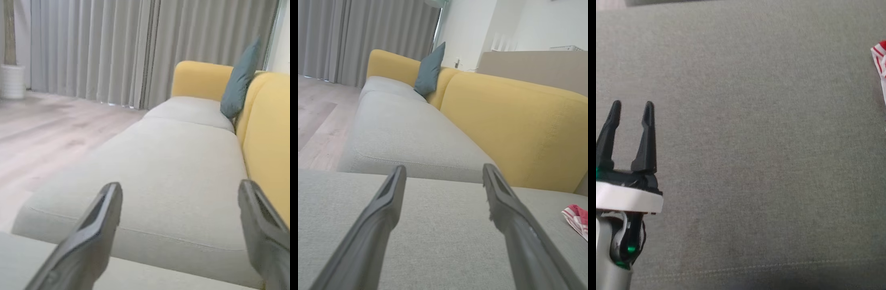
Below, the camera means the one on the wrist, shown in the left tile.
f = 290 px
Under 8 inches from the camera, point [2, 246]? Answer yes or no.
No
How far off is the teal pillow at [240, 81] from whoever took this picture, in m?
Somewhere near 1.693 metres.
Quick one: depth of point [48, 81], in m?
I'd estimate 4.140 metres.
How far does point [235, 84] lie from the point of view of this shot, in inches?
The camera is 69.1 inches from point [235, 84].
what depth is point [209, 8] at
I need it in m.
It's roughly 3.447 metres from the lens.
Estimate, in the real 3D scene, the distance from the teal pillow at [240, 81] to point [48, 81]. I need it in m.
They're about 3.109 metres apart.
